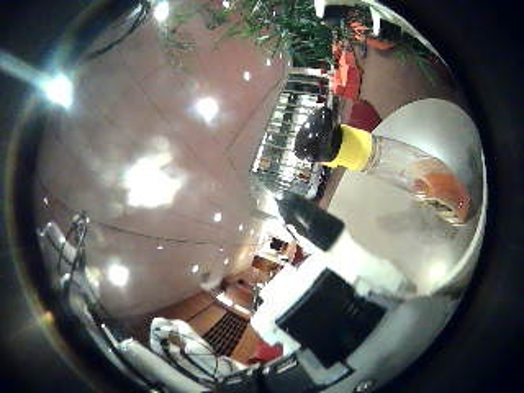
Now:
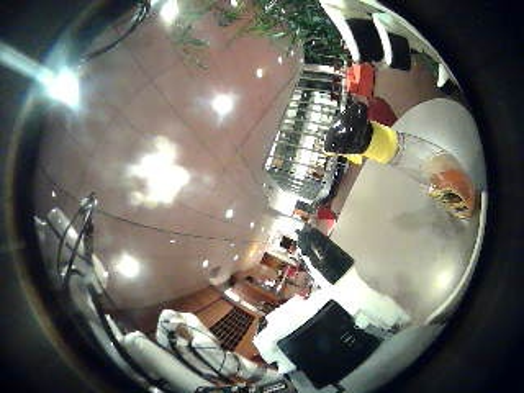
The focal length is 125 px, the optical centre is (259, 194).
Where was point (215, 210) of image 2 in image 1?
[203, 214]
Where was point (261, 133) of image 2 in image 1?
[247, 135]
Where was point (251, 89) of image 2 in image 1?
[238, 91]
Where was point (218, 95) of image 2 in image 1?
[205, 98]
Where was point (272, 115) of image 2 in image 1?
[259, 117]
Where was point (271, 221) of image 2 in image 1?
[259, 223]
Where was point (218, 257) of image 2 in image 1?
[208, 262]
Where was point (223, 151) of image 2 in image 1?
[210, 154]
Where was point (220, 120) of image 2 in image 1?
[207, 123]
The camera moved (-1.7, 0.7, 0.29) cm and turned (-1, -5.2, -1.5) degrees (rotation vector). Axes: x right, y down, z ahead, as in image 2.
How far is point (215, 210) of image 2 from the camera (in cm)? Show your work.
In image 1: (203, 214)
Lens distortion: small
Without the rotation = (203, 214) rotated by (1, 5.2, 1.5) degrees = (216, 210)
Disparity in x = 216 − 215 = 1 px, too small to triangulate
Depth by eye ≈ 311.2 cm
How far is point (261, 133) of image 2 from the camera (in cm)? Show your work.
In image 1: (247, 135)
Lens distortion: small
Without the rotation = (247, 135) rotated by (1, 5.2, 1.5) degrees = (260, 132)
Disparity in x = 260 − 261 = -1 px, too small to triangulate
Depth by eye ≈ 365.2 cm
